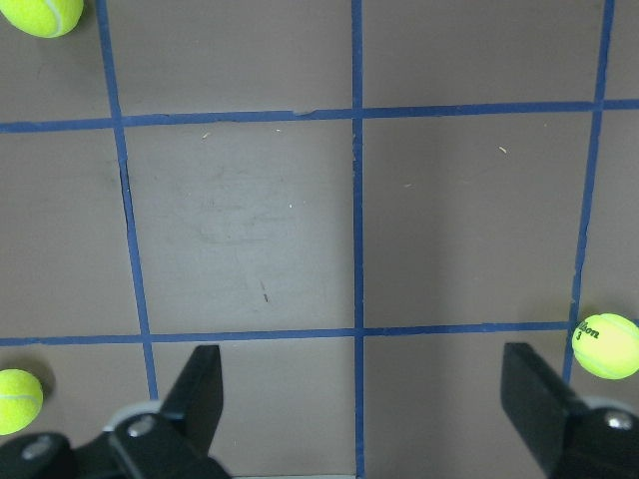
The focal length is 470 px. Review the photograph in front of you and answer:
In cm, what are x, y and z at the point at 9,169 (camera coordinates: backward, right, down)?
(-47.6, -32.6, -7.1)

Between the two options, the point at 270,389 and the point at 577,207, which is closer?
the point at 577,207

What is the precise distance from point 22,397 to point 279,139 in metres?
0.387

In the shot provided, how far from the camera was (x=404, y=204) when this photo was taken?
1.602ft

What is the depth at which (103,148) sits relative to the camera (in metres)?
0.472

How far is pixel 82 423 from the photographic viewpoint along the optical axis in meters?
0.554

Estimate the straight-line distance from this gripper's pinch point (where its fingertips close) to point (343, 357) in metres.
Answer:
0.387

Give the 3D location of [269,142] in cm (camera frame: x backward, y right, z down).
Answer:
(-47.1, -5.9, -9.7)

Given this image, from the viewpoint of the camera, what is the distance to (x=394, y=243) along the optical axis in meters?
0.499

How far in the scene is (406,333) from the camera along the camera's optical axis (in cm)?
52.6

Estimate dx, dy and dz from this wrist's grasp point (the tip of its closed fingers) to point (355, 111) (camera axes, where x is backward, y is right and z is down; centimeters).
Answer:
(-30.4, 1.6, -16.4)

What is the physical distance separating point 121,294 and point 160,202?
116mm

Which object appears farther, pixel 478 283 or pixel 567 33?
pixel 478 283

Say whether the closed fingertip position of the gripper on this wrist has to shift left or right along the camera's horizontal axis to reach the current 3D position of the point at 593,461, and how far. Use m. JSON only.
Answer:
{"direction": "right", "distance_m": 0.035}

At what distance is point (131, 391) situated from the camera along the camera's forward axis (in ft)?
1.783

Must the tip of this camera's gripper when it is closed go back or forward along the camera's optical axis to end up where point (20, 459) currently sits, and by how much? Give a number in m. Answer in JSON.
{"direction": "back", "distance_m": 0.070}

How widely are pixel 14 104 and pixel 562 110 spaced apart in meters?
0.544

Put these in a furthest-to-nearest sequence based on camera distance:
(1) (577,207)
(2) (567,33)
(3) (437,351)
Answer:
1. (3) (437,351)
2. (1) (577,207)
3. (2) (567,33)

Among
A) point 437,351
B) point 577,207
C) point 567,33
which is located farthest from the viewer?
point 437,351

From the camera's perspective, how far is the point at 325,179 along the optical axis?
1.577ft

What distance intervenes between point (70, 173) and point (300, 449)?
406 mm

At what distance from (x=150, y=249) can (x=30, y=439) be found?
0.428 m

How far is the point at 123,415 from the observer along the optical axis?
552 millimetres

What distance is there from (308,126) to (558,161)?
25.8 centimetres

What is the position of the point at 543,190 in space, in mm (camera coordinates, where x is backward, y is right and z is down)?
(-485, 224, -50)

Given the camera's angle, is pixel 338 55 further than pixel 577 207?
No

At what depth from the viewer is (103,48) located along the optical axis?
0.447m
